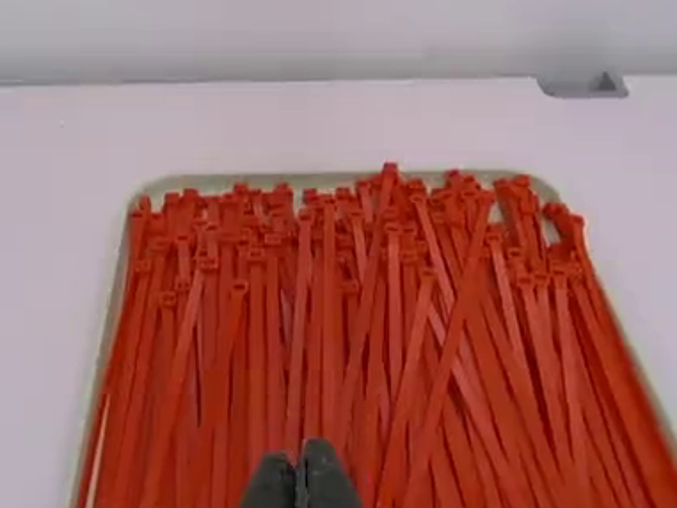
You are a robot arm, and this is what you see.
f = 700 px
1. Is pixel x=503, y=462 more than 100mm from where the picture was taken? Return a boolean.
True
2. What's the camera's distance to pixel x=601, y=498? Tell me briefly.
Looks like 292mm.
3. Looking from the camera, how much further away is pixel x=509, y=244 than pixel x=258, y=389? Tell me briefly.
Depth difference is 87mm.
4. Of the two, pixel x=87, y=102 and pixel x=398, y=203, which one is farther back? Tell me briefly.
I think pixel x=87, y=102.
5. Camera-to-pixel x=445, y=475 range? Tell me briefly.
Looks like 292mm.
